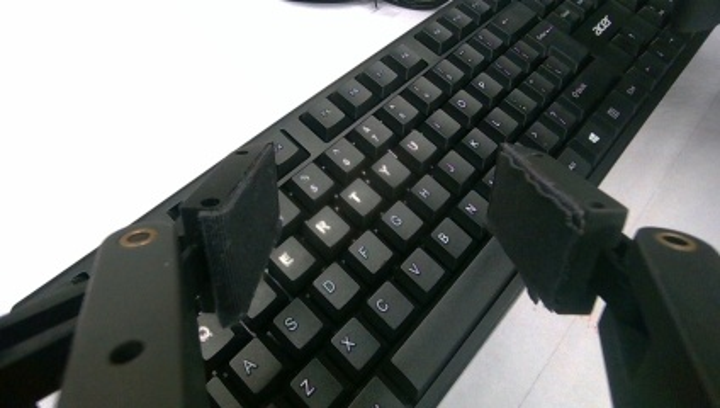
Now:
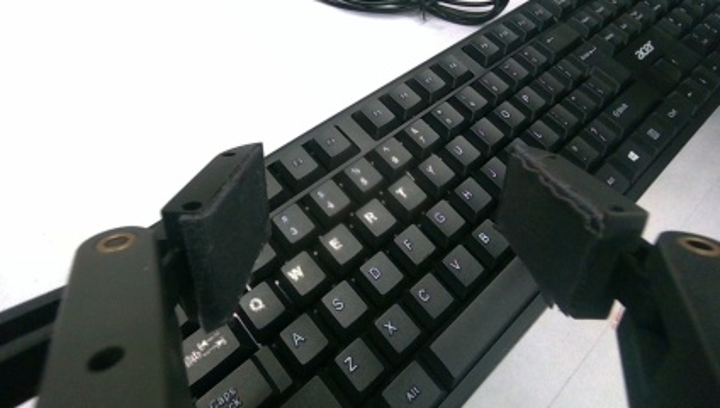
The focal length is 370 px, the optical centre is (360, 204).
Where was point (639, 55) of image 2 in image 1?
[596, 31]
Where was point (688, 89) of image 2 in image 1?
[646, 63]
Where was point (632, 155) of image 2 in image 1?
[593, 137]
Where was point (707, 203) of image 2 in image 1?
[670, 178]
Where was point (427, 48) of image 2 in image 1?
[380, 38]
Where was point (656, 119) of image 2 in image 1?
[615, 97]
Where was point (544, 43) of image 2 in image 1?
[499, 25]
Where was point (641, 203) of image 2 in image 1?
[605, 184]
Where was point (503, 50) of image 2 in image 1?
[457, 35]
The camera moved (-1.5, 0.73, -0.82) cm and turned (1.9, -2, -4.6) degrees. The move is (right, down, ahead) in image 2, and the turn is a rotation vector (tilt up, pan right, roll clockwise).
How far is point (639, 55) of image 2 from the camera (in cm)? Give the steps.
In image 1: (596, 31)
Lens distortion: small
Corrected for the turn = (596, 31) rotated by (-1.9, 2, 4.6) degrees = (624, 62)
Shift in x = 624 - 639 = -15 px
Pixels from centre = 624 - 360 = 264 px
Depth = (focal length * move right - pixels from centre * move ahead) / shift = (370 * (-1.5) - 264 * (-0.82)) / (-15) = (-555 - (-216.48)) / (-15) = -338.52 / (-15) = 22.6 cm
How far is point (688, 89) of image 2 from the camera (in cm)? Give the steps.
In image 1: (646, 63)
Lens distortion: small
Corrected for the turn = (646, 63) rotated by (-1.9, 2, 4.6) degrees = (674, 97)
Shift in x = 674 - 688 = -14 px
Pixels from centre = 674 - 360 = 314 px
Depth = (focal length * move right - pixels from centre * move ahead) / shift = (370 * (-1.5) - 314 * (-0.82)) / (-14) = (-555 - (-257.48)) / (-14) = -297.52 / (-14) = 21.3 cm
